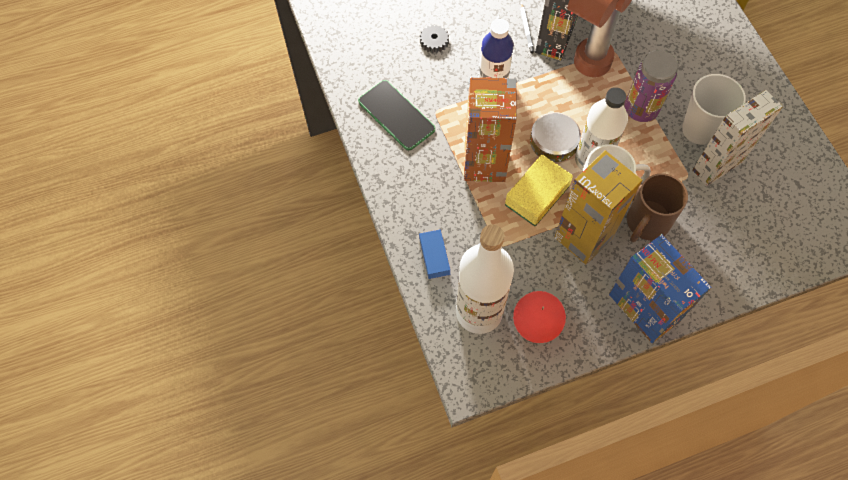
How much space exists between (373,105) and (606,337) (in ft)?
1.889

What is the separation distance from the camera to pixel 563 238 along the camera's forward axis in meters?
1.321

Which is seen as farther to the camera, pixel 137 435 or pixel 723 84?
pixel 137 435

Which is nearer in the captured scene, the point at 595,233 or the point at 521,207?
the point at 595,233

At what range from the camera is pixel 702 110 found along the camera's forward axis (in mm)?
1322

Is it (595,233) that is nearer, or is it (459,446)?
(595,233)

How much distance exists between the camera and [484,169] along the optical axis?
1351 mm

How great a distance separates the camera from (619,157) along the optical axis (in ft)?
4.293

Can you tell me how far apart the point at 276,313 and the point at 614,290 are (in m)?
1.137

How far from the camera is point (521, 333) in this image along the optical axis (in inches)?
48.90

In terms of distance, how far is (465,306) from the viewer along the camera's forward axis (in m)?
1.196

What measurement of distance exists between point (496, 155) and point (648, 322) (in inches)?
13.99

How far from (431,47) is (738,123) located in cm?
56.2

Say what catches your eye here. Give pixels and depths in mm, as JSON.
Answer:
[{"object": "bottle", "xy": [484, 282], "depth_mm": 1098}, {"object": "sponge", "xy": [538, 190], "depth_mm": 1339}]

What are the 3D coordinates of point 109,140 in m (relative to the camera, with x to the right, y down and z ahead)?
(-0.933, -0.295, 2.388)

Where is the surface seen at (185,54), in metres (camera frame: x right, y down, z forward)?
(-0.744, -0.579, 2.511)

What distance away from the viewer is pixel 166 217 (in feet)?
7.496

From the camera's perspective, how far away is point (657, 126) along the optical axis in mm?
1433
